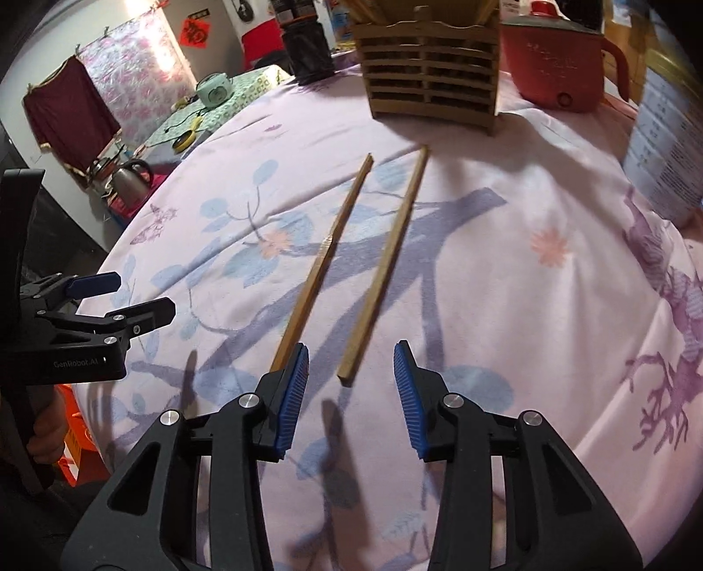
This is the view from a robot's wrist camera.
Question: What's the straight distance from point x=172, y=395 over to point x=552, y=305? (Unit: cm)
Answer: Approximately 25.5cm.

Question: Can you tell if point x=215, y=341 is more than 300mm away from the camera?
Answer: No

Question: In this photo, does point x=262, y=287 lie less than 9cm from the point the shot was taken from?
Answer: No

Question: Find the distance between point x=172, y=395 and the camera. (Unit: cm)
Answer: Close to 14.6cm.

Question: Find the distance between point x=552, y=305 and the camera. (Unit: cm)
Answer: Close to 13.0cm.

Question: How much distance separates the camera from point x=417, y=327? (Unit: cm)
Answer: About 14.3cm.

